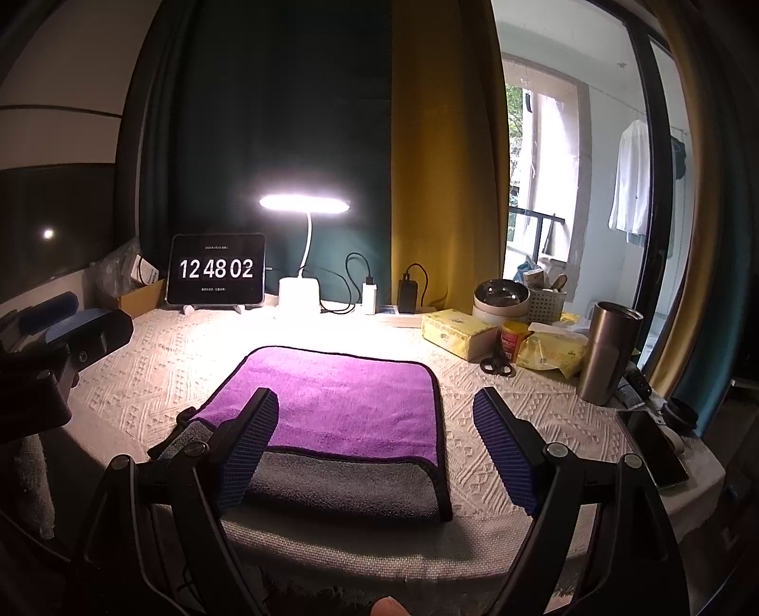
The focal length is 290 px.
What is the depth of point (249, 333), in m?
0.533
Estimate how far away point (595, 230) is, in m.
1.842
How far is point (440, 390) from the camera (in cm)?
41.2
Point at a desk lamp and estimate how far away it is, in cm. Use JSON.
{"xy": [299, 294], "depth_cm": 64.3}
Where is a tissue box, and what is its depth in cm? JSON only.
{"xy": [462, 334], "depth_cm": 49.4}
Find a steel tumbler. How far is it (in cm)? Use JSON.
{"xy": [615, 326], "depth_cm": 31.9}
